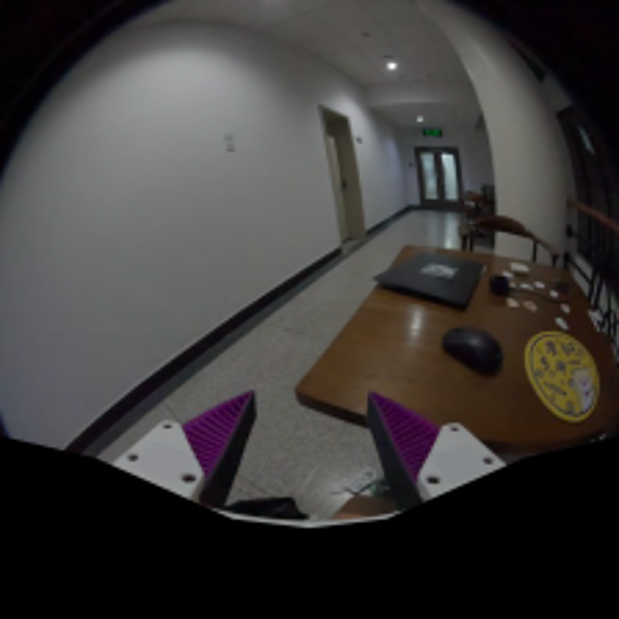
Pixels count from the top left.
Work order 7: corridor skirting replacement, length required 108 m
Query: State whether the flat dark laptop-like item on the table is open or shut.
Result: Shut
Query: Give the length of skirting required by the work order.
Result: 108 m
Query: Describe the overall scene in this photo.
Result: A gripper with two purple ridged fingers is held in a dim indoor corridor with pale walls and a speckled floor. To the right is a wooden table with several items on it, including a dark mouse and a round yellow disc. A door frame is set in the left wall, and glazed doors stand at the far end under a green sign.
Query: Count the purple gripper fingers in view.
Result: Two
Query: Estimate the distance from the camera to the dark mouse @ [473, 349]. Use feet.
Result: 0.9
